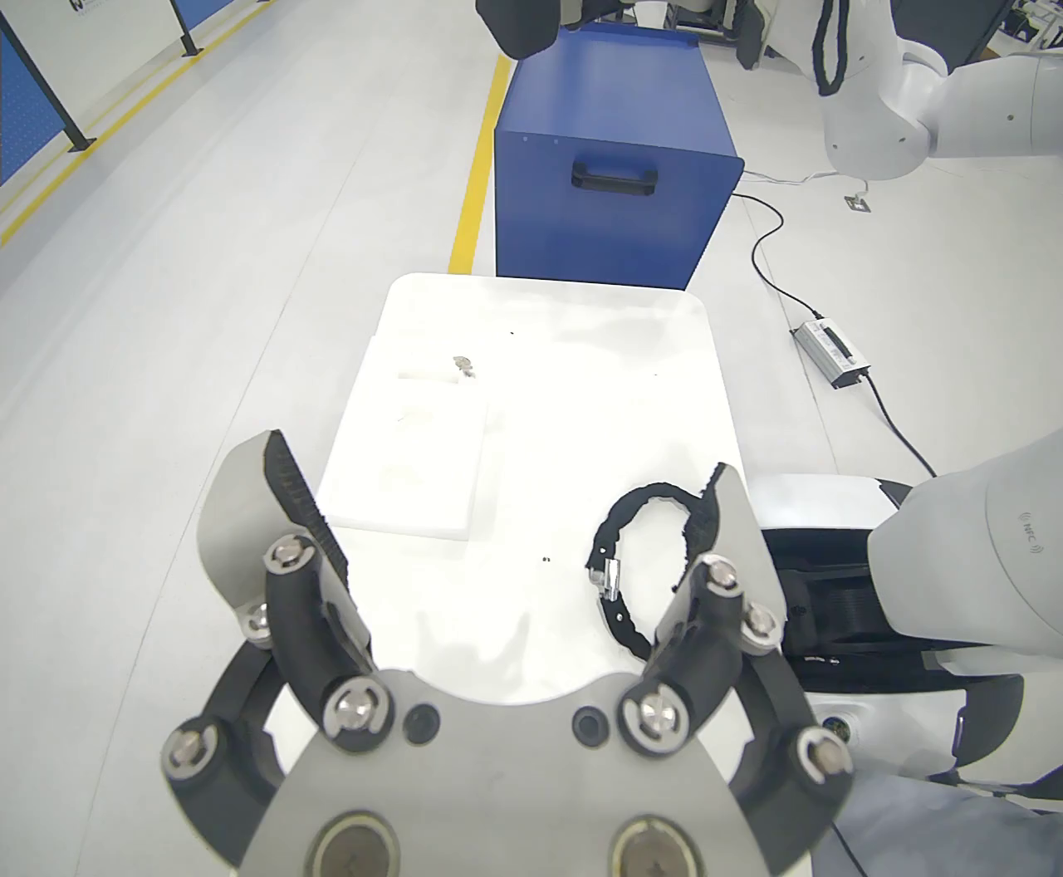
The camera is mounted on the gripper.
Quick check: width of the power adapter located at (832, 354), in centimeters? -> The power adapter located at (832, 354): about 15.6 centimeters.
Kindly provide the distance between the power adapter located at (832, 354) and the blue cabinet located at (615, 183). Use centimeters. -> About 129.8 centimeters.
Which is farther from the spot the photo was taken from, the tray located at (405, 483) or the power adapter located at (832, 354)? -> The power adapter, by depth.
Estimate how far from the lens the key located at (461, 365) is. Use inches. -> It's about 24.4 inches away.
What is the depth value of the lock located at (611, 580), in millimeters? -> The camera is 473 millimeters from the lock located at (611, 580).
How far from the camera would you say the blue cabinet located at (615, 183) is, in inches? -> Its depth is about 25.1 inches.
